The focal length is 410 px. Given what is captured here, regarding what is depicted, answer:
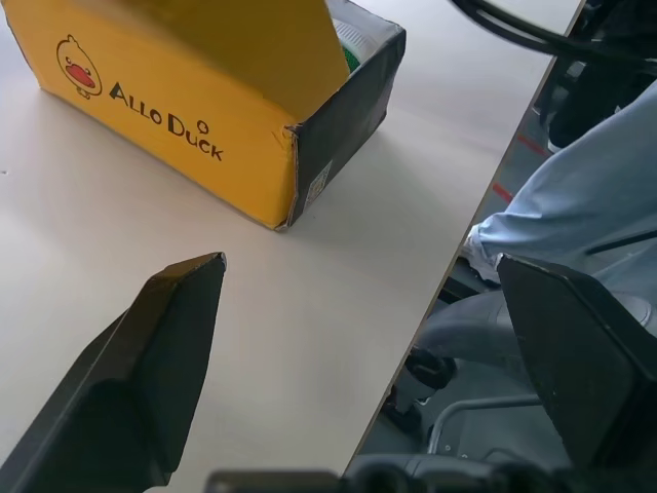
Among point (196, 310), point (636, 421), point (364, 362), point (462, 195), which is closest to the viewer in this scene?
point (636, 421)

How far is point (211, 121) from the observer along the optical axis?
0.173m

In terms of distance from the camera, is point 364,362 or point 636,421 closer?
point 636,421

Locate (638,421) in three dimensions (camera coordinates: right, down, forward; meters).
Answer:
(0.047, 0.026, 0.061)

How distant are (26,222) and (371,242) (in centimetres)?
16.3

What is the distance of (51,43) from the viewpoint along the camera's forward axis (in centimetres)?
19.2

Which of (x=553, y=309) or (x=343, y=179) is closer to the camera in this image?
(x=553, y=309)

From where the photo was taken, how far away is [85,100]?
0.211 m

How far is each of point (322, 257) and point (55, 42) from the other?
6.45 inches

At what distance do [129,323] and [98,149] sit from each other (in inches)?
7.07

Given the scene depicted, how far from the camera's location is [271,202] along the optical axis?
0.625ft

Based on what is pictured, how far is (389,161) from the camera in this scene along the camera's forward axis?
0.820 feet

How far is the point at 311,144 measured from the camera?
0.569ft

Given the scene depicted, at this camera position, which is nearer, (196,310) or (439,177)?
(196,310)

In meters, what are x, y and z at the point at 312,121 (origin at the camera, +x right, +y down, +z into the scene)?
(-0.006, -0.052, 0.163)

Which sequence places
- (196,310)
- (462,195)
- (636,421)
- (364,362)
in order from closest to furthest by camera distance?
(636,421), (196,310), (364,362), (462,195)

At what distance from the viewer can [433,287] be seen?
207mm

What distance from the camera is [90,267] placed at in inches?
6.89

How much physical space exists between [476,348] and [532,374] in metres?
0.539

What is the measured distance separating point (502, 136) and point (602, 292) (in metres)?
0.244

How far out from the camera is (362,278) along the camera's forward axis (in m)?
0.200

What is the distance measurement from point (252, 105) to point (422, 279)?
11.8cm

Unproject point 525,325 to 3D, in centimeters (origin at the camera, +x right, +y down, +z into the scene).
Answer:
(4.5, 1.7, 9.2)
